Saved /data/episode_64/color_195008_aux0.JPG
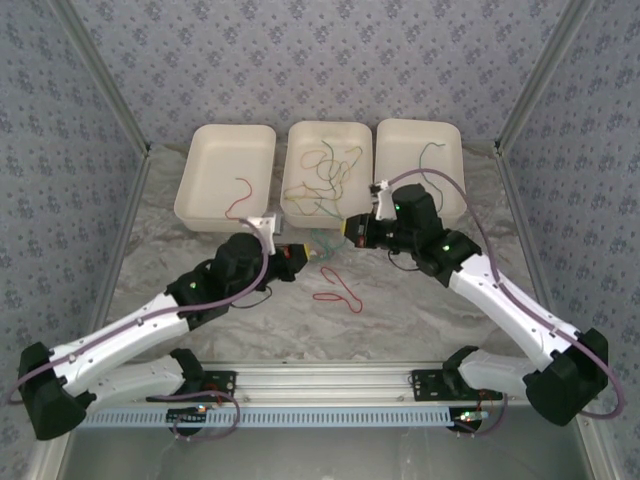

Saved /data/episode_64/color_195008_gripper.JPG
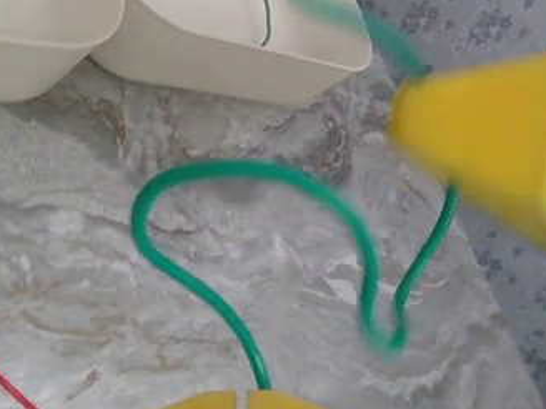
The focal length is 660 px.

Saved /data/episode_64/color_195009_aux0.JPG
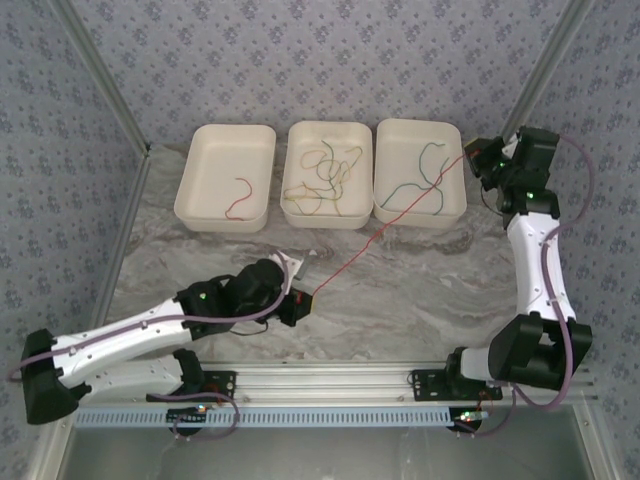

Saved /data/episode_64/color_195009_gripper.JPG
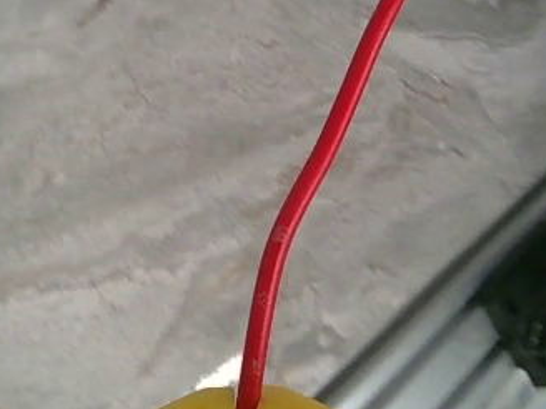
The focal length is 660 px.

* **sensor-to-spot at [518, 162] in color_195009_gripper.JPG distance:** 0.414 meters
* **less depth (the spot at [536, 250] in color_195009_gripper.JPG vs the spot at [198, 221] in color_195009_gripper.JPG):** the spot at [198, 221] in color_195009_gripper.JPG
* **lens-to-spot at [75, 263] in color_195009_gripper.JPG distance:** 0.254 meters
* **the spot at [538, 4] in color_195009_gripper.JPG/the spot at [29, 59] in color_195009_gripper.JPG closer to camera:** the spot at [29, 59] in color_195009_gripper.JPG
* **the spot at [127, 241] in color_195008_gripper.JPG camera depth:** 0.394 meters
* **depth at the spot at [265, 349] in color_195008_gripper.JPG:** 0.435 meters
